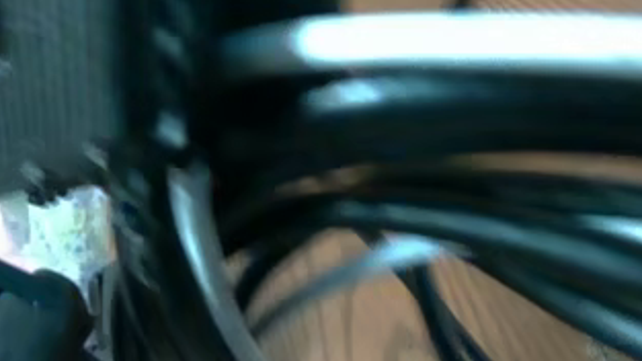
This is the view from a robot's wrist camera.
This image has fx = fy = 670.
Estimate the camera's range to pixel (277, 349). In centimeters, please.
About 46.8 cm
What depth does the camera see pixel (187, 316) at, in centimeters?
About 6.4 cm
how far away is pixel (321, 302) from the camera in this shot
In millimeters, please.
About 462 mm
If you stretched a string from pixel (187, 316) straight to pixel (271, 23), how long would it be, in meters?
About 0.029 m
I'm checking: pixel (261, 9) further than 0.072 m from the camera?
No
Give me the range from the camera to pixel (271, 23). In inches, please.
About 2.1 in
